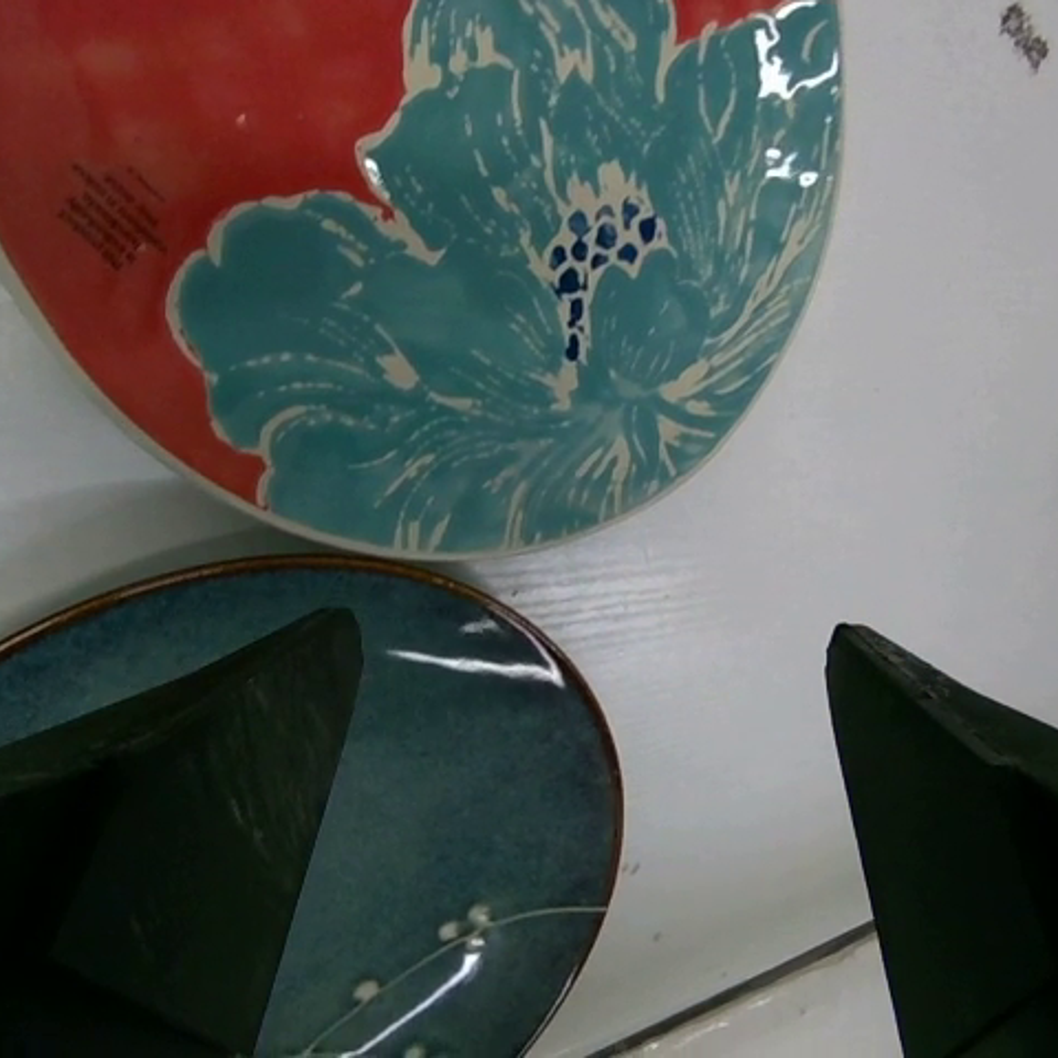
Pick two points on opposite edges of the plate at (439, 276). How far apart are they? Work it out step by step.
Physical size ≈ 19.9 cm
Edges: (7, 278), (812, 278)
Size in pixels = 812 - 7 = 805 px
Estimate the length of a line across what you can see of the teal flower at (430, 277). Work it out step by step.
Physical size ≈ 16.9 cm
Edges: (179, 277), (812, 277)
Size in pixels = 812 - 179 = 633 px
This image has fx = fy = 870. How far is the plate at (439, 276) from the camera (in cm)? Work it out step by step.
Depth = focal length × physical size / size in pixels = 870 × 19.9 / 805 = 21.5 cm
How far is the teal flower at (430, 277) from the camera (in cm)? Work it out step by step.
Depth = focal length × physical size / size in pixels = 870 × 16.9 / 633 = 23.2 cm
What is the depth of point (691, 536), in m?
0.292
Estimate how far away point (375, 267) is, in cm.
20.7
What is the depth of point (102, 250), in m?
0.170
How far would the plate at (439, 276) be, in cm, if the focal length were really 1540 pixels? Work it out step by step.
Depth = focal length × physical size / size in pixels = 1540 × 19.9 / 805 = 38.1 cm
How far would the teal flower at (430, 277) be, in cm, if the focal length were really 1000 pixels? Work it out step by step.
Depth = focal length × physical size / size in pixels = 1000 × 16.9 / 633 = 26.7 cm
